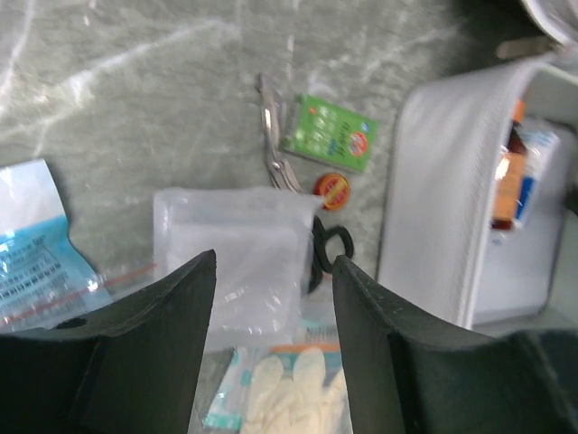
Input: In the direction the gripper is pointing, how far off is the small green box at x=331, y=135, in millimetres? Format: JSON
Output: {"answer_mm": 102}
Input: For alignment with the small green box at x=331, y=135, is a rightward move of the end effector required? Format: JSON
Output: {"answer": true}
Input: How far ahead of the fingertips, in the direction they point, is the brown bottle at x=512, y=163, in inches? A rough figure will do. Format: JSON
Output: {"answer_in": 5}
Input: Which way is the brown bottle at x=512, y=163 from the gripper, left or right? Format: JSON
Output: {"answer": "right"}
